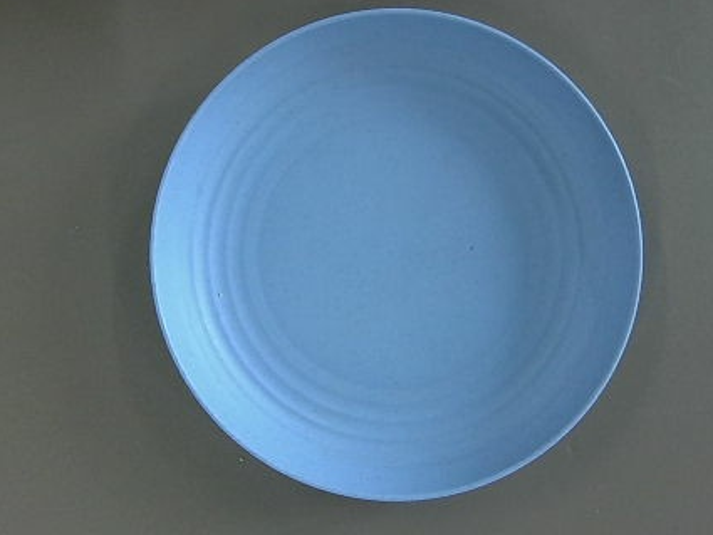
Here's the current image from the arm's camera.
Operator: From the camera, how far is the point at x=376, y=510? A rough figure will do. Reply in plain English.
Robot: From the viewpoint of this photo, the point at x=376, y=510 is 38 centimetres away.
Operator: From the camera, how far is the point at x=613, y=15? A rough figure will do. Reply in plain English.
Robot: From the viewpoint of this photo, the point at x=613, y=15 is 38 centimetres away.
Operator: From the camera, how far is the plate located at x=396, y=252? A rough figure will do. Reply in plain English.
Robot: From the viewpoint of this photo, the plate located at x=396, y=252 is 38 centimetres away.
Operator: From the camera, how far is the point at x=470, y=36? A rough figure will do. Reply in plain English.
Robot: From the viewpoint of this photo, the point at x=470, y=36 is 36 centimetres away.
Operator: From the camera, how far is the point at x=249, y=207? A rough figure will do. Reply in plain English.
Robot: From the viewpoint of this photo, the point at x=249, y=207 is 38 centimetres away.
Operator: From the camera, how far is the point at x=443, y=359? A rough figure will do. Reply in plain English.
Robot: From the viewpoint of this photo, the point at x=443, y=359 is 38 centimetres away.
